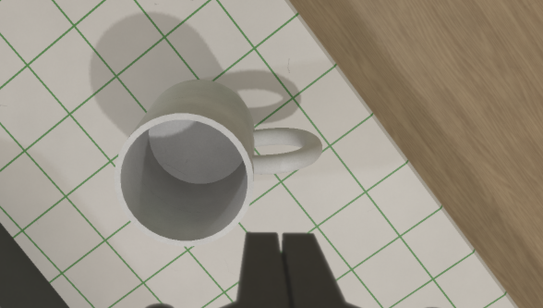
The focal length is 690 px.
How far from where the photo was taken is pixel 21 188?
431 millimetres

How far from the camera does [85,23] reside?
1.325 ft

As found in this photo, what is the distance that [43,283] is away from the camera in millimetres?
442

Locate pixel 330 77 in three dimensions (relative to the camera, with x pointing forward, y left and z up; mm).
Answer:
(415, -35, 46)

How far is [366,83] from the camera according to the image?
3.365 ft

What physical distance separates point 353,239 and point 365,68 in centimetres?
60.9

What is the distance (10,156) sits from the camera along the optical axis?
16.72 inches

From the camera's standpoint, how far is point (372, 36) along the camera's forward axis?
100.8 cm

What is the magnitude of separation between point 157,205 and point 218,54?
100 millimetres

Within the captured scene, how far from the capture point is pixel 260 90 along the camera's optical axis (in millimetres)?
417

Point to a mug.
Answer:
[200, 164]

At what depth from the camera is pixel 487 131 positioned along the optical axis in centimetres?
104.9

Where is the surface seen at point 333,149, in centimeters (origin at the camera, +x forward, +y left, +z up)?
(42.7, -3.8, 0.3)

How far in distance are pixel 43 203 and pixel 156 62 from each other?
117 millimetres
